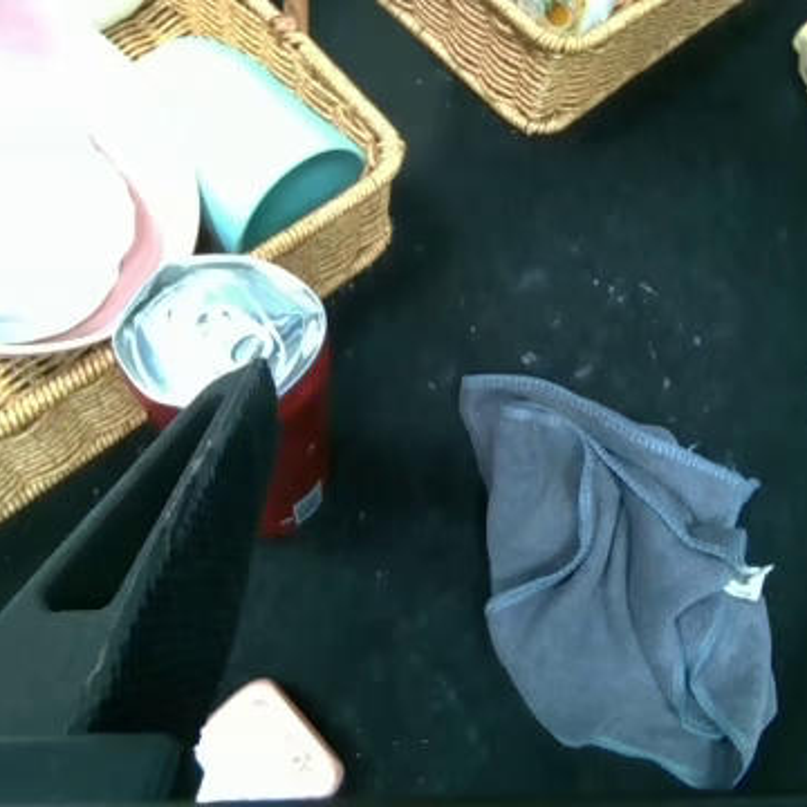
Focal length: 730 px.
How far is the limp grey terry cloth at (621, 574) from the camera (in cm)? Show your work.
Physical size ≈ 15.4 cm
Edges: (604, 408), (640, 756)
Apparent size = √((640 − 604)² + (756 − 408)²) = 350 px
Distance = focal length × physical size ÷ apparent size = 730 × 15.4 ÷ 350 = 32.1 cm
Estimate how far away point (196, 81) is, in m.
0.321
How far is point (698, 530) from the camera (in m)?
0.326
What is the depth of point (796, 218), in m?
0.457
